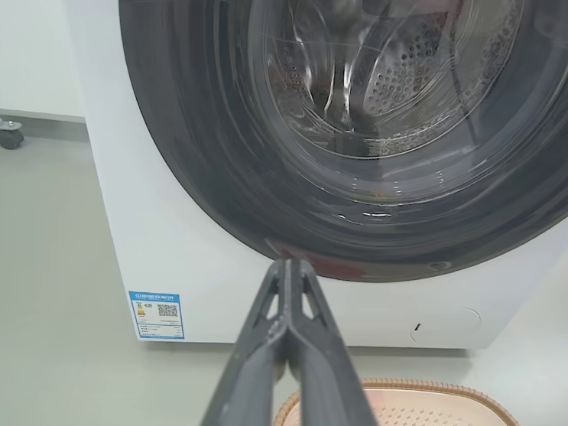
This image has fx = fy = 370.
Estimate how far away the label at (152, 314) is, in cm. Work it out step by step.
True size ≈ 7.1 cm
Endpoints: (133, 314), (181, 316)
Size in pixels = √((181 − 133)² + (316 − 314)²) = 48 px
Distance from the camera = focal length × true size ÷ size in pixels = 370 × 7.1 ÷ 48 = 54.7 cm
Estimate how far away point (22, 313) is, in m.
0.629
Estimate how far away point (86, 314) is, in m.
0.651
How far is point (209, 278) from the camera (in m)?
0.507
